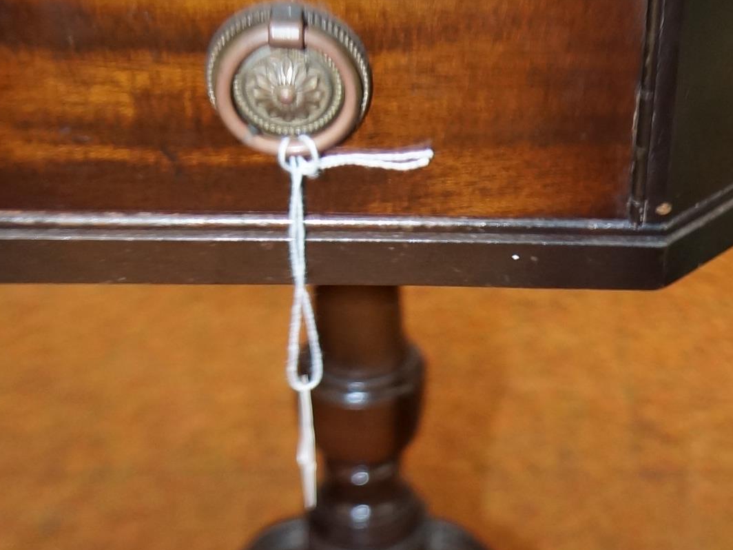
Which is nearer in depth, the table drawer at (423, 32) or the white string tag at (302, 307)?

The closer one is the table drawer.

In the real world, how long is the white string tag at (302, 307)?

Probably 110 millimeters.

